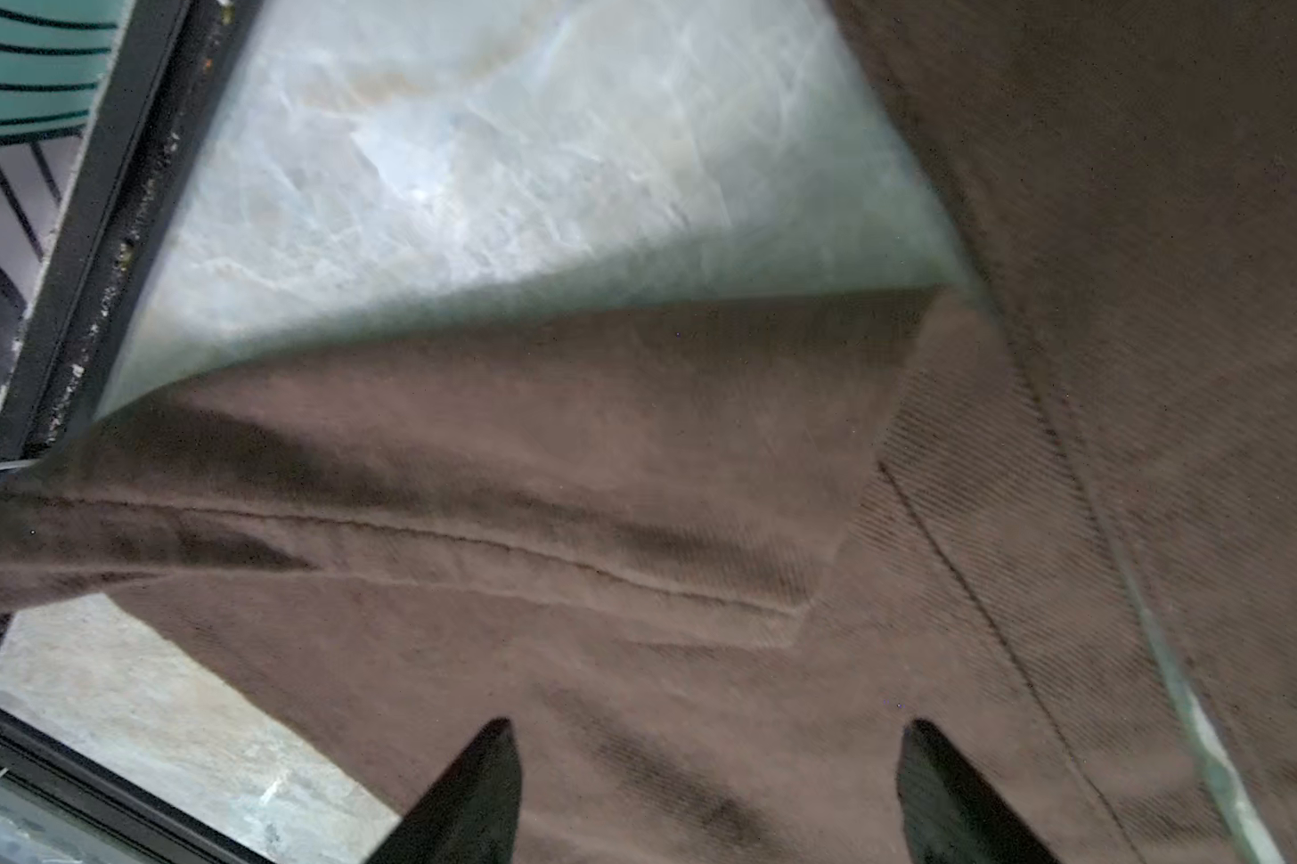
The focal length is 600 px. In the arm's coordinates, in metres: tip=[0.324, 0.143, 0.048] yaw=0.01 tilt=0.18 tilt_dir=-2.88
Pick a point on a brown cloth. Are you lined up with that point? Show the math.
Brown cloth: at (711, 539)
Spot straight below the gripper: (728, 596)
Error right in the image ≈ -0.004 m
Error up in the image ≈ 0.011 m
Image right, in the arm's axes = (cos(yaw), sin(yaw)) = (cos(0.01), sin(0.01)) = (1.000, 0.010)
Image up, in the arm's axes = (-sin(yaw), cos(yaw)) = (-0.010, 1.000)
Move = error right × image right + error up × image up = -0.004 × (1.000, 0.010) + 0.011 × (-0.010, 1.000) = (-0.004, 0.011) m
Goal = tip + move = (0.324, 0.143) + (-0.004, 0.011) = (0.320, 0.154) m
Distance to move = √((-0.004)² + 0.011²) = 0.012 m
Lined up (within 0.02 m)? 0.012 < 0.02, so yes
